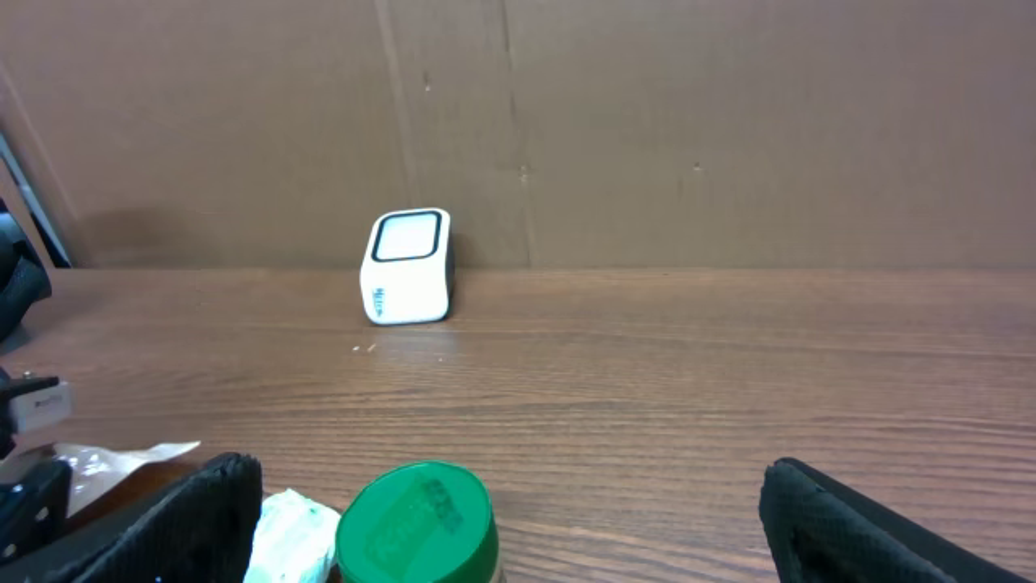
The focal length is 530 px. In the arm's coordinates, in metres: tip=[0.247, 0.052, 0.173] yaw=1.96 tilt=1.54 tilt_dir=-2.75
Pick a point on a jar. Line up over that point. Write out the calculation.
Jar: pixel (415, 535)
Going straight down, the gripper lands: below the picture
Offset right in the picture ≈ -0.052 m
Offset up in the picture ≈ 0.076 m
Picture right, in the arm's axes = (cos(yaw), sin(yaw)) = (cos(1.96), sin(1.96)) = (-0.379, 0.925)
Picture up, in the arm's axes = (-sin(yaw), cos(yaw)) = (-0.925, -0.379)
Move = offset right × picture right + offset up × picture up = -0.052 × (-0.379, 0.925) + 0.076 × (-0.925, -0.379) = (-0.051, -0.077) m
Target = tip + move = (0.247, 0.052) + (-0.051, -0.077) = (0.196, -0.025) m
Distance to move = √((-0.051)² + (-0.077)²) = 0.092 m
Lined up before the move (within 0.02 m)? 0.092 ≥ 0.02, so no
